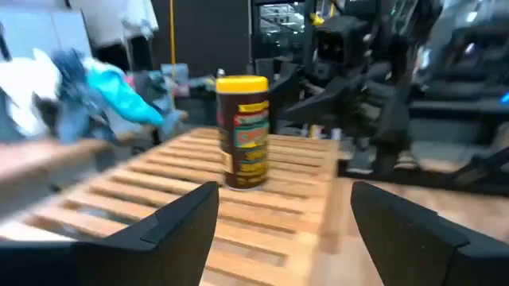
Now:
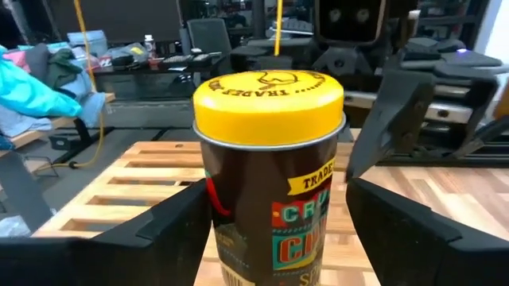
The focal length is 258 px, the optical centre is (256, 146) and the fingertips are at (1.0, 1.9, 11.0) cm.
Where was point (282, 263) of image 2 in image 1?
[238, 143]
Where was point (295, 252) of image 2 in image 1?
[244, 139]
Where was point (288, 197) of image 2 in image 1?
[239, 112]
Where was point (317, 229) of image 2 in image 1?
[256, 132]
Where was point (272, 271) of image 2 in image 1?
[235, 147]
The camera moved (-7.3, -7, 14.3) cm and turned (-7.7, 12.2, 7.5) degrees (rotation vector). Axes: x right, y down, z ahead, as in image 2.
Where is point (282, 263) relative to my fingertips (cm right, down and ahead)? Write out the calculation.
Same point in image 1: (238, 143)
Lens distortion: small
Corrected for the turn = (238, 143) rotated by (7.7, -12.2, -7.5) degrees = (178, 113)
Parallax in y = 113 - 263 = -150 px
Pixels from centre = 113 - 146 = -33 px
Depth = (focal length * move down - pixels from centre * move ahead) / parallax = (258 * (-7) - (-33) * 14.3) / (-150) = (-1806 - (-471.9)) / (-150) = -1334.1 / (-150) = 8.9 cm
Right of the camera = (x - centre x) * depth / focal length = (282 - 256) * 8.9 / 258 = 0.9 cm
Down from the camera = (y - centre y) * depth / focal length = (263 - 146) * 8.9 / 258 = 4.0 cm
From the fingertips = (right, down, depth) - fingertips = (0.9, 4.0, 8.9) - (1.0, 1.9, 11.0) = (-0.1, 2.1, -2.1) cm
Would closing now pinch that exact spot? maybe
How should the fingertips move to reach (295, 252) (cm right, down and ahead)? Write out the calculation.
Same point in image 1: (244, 139)
Lens distortion: small
Corrected for the turn = (244, 139) rotated by (7.7, -12.2, -7.5) degrees = (184, 109)
Parallax in y = 109 - 252 = -143 px
Pixels from centre = 109 - 146 = -37 px
Depth = (focal length * move down - pixels from centre * move ahead) / parallax = (258 * (-7) - (-37) * 14.3) / (-143) = (-1806 - (-529.1)) / (-143) = -1276.9 / (-143) = 8.9 cm
Right of the camera = (x - centre x) * depth / focal length = (295 - 256) * 8.9 / 258 = 1.3 cm
Down from the camera = (y - centre y) * depth / focal length = (252 - 146) * 8.9 / 258 = 3.7 cm
From the fingertips = (right, down, depth) - fingertips = (1.3, 3.7, 8.9) - (1.0, 1.9, 11.0) = (0.3, 1.8, -2.1) cm
Would closing now pinch that exact spot? maybe
